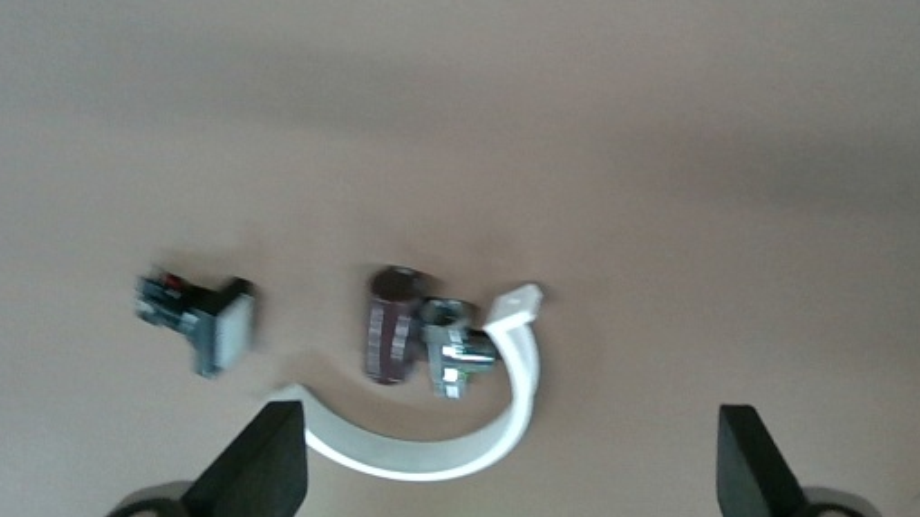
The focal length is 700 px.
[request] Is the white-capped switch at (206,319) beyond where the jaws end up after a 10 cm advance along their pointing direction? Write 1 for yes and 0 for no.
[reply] 1
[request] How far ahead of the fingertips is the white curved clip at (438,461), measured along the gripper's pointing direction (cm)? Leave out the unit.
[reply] 25.5
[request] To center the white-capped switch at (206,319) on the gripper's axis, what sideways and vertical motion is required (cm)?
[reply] left 17.9; down 3.3
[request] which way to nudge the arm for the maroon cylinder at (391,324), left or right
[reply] left
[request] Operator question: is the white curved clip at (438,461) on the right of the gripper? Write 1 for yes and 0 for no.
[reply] 0
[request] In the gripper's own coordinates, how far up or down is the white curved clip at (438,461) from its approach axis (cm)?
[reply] down 13.6
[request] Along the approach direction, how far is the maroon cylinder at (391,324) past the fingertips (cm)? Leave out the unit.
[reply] 20.0
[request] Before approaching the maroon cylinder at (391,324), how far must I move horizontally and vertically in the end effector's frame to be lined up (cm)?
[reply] left 7.6; down 3.2
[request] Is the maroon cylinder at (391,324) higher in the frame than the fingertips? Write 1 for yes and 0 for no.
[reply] 1
